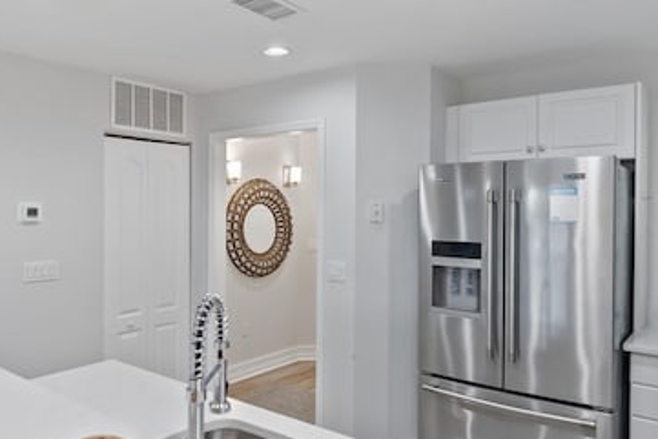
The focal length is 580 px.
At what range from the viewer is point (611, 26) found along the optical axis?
2.93 m

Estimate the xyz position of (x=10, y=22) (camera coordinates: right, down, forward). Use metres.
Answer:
(-1.46, -0.90, 2.57)

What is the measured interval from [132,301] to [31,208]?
930mm

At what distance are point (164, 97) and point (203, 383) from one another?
290cm

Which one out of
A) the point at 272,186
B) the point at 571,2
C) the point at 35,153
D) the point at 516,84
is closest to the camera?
the point at 571,2

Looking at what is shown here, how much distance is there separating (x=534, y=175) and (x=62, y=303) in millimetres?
2661

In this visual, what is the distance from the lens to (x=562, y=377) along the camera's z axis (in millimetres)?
2885

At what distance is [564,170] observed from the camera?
2.90 metres

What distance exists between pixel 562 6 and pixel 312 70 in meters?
1.41

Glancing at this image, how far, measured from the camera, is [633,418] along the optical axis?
110 inches

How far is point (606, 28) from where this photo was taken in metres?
2.95

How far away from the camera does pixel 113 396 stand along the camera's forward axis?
5.89ft

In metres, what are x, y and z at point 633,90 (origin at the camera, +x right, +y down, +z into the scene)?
(1.47, -0.62, 3.14)

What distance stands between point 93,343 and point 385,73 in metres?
2.39

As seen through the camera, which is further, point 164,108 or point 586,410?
point 164,108

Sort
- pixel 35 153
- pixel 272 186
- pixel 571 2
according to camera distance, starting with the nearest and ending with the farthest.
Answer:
1. pixel 571 2
2. pixel 35 153
3. pixel 272 186

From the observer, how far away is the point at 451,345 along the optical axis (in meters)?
3.16

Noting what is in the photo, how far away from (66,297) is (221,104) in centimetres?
169

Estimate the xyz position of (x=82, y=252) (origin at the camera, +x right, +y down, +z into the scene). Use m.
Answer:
(-1.50, 0.20, 3.39)

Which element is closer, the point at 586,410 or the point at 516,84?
the point at 586,410

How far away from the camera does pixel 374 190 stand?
3.48 meters

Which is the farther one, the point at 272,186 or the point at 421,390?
the point at 272,186

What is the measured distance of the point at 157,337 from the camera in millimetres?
3885
